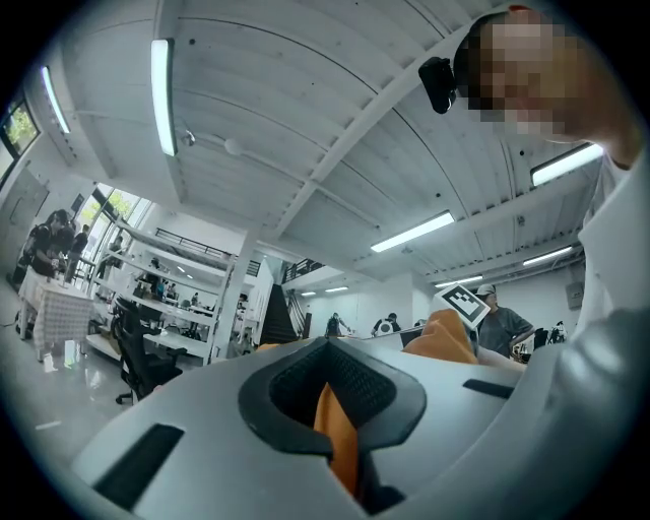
Is the camera more than 9 ft away from the point at x=230, y=244? Return a boolean. -> True
Depth-wise, the point at x=245, y=183 or the point at x=288, y=249: which comes first? Tell me briefly. -> Closer: the point at x=245, y=183
Can you tell how far the point at x=198, y=356 is from the camera? Round it. Tell me briefly. -> About 5 ft from the camera.
How do the point at x=439, y=301 and the point at x=296, y=236 compare, which is closer to the camera? Tell me briefly. -> The nearer one is the point at x=439, y=301.
Any idea how far the point at x=296, y=236 is from the point at x=230, y=244? Round it. Tell me briefly. -> The distance is about 9 ft.
